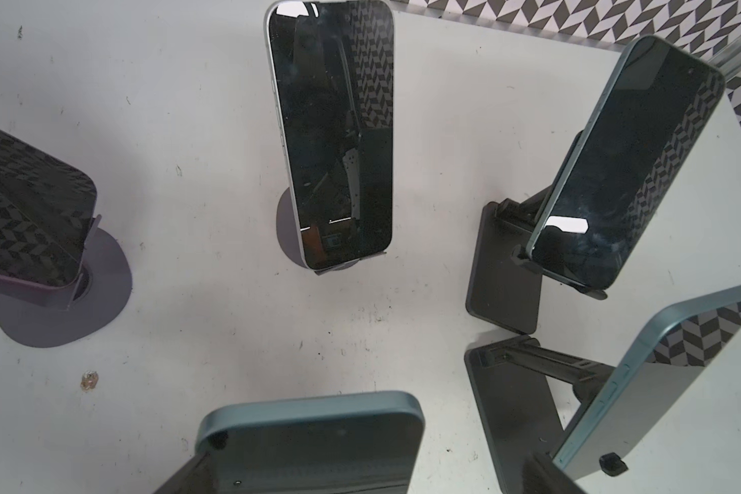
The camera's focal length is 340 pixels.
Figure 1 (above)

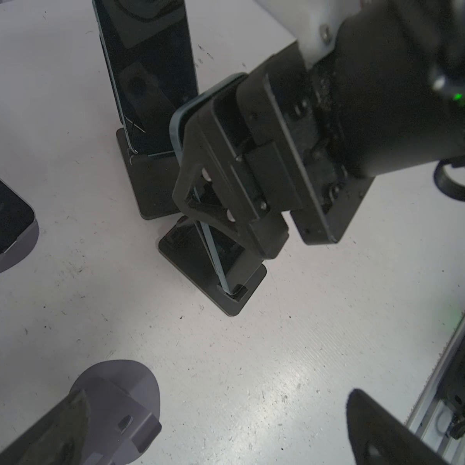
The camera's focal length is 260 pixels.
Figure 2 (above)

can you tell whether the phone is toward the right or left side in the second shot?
left
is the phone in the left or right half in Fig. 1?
right
